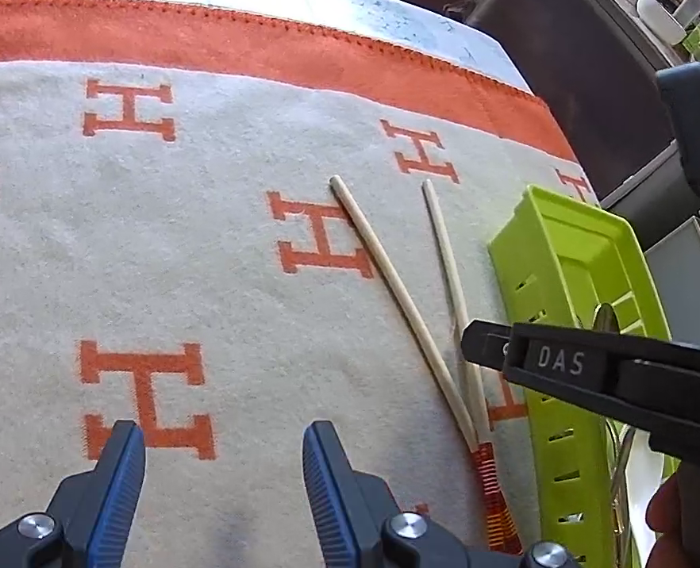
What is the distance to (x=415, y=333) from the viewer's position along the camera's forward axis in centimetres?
22.8

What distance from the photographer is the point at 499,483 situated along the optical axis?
0.701ft

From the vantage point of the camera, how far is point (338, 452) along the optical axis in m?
0.107

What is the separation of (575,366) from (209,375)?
0.440 ft

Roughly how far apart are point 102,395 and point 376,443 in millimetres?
110

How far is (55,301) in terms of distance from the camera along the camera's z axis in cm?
15.9

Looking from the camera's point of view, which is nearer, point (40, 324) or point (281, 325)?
point (40, 324)

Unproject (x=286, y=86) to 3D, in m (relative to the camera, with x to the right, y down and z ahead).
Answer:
(-0.033, -0.118, 0.274)

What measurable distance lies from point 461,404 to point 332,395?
0.208ft

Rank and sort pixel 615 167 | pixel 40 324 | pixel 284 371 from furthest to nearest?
1. pixel 615 167
2. pixel 284 371
3. pixel 40 324

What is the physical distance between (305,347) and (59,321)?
9.9 cm

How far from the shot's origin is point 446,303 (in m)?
0.247

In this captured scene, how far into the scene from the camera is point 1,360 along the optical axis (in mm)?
139

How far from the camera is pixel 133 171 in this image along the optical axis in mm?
201

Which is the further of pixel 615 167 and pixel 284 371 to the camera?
pixel 615 167

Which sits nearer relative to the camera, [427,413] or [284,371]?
[284,371]

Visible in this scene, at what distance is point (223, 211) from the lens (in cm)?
21.2

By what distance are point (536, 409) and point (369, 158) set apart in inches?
6.45

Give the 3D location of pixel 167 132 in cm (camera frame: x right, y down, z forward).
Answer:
(-8.6, -7.6, 21.9)

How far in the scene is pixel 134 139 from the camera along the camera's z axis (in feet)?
0.686

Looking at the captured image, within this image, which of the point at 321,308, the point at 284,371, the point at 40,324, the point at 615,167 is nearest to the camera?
the point at 40,324

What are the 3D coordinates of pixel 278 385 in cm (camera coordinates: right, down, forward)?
(-2.7, 4.0, 18.6)

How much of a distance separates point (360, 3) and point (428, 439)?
365 mm
